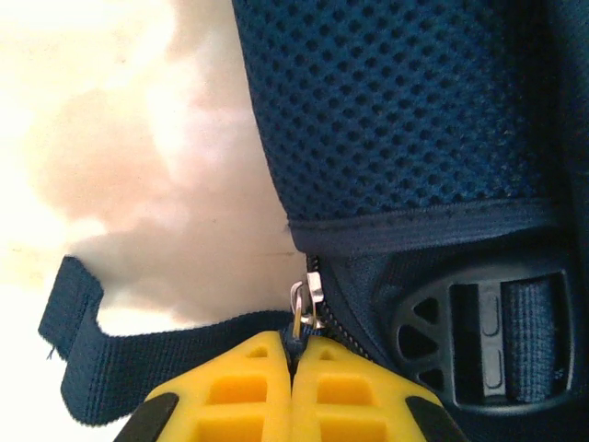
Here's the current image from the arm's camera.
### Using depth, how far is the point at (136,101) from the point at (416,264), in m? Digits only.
0.083

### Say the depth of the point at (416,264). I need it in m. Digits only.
0.069

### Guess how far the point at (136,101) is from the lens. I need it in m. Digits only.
0.098

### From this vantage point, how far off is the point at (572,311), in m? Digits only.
0.064

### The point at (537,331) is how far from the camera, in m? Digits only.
0.065

